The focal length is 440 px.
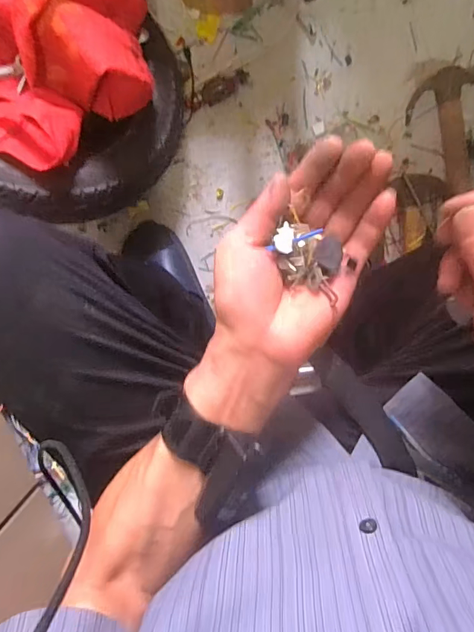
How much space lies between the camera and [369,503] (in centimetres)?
29.0

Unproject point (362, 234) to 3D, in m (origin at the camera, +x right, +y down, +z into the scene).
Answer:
(0.087, -0.056, 0.301)

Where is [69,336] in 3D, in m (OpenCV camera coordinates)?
(-0.125, 0.015, 0.327)

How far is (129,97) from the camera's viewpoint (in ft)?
1.856

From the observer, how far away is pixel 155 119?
0.621 meters

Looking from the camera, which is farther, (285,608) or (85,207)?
(85,207)

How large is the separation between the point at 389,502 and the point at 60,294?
27.6cm

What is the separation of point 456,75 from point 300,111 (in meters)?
0.249

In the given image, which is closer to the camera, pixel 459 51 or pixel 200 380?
pixel 200 380

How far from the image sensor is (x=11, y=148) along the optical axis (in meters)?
0.531

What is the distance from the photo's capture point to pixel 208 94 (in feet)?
2.343

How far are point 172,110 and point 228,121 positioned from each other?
121 millimetres

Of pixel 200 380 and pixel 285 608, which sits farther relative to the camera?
pixel 200 380

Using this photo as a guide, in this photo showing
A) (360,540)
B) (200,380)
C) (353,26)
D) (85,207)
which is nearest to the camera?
(360,540)

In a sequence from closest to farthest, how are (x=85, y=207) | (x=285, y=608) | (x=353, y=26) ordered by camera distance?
(x=285, y=608) < (x=85, y=207) < (x=353, y=26)

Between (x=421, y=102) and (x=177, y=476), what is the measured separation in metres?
0.714

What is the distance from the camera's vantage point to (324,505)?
0.291 meters

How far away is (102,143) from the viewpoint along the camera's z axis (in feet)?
1.932

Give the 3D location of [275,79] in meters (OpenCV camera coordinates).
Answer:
(0.062, -0.381, 0.714)

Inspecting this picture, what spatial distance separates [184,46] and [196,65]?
0.104ft

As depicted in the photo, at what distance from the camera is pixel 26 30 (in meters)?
0.483

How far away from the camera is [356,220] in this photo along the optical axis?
1.015 feet

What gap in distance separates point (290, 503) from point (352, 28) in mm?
732
